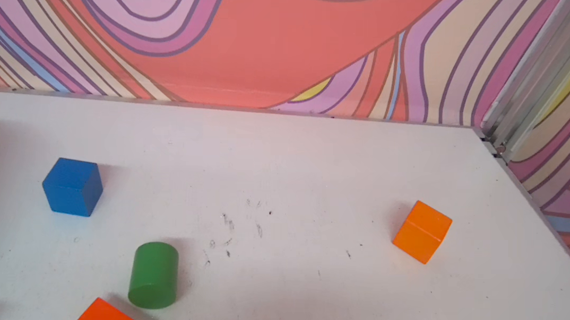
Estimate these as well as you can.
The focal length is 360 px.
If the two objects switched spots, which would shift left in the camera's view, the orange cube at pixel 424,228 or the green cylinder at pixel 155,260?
the orange cube
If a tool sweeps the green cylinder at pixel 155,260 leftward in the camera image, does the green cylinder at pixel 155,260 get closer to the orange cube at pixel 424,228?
no
